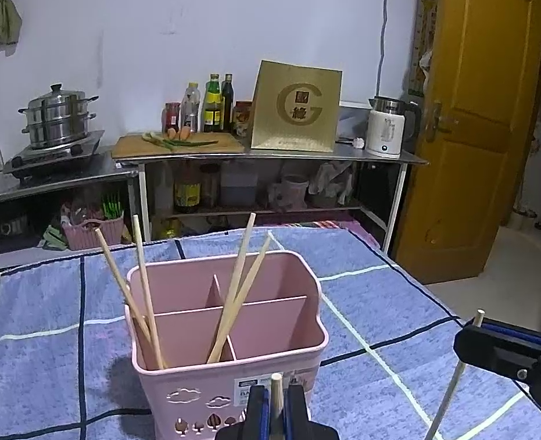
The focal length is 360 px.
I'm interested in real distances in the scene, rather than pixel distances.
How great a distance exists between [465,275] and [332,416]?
201.1 cm

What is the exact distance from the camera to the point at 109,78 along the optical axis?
134.8 cm

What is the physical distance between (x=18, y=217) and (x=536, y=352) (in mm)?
1441

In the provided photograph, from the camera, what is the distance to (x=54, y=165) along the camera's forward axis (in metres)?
1.015

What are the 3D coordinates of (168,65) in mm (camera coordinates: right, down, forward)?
(-432, -690, 1408)

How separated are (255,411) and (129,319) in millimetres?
172

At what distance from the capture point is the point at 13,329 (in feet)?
1.218

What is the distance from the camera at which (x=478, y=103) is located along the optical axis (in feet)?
4.769

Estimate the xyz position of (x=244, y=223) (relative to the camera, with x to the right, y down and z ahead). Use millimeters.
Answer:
(-117, 15, 1651)

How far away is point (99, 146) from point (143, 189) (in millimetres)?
456

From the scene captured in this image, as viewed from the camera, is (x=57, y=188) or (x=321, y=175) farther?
(x=321, y=175)

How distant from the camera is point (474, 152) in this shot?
1.569 m

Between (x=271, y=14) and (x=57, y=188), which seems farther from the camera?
(x=271, y=14)

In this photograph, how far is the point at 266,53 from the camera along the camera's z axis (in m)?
1.500

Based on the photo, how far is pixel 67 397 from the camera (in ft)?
0.954

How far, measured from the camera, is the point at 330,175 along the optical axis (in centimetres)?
157.5

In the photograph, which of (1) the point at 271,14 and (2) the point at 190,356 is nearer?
(2) the point at 190,356

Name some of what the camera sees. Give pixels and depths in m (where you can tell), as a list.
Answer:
- blue checked tablecloth [9,420]: 0.250 m
- pink plastic divided utensil caddy [224,362]
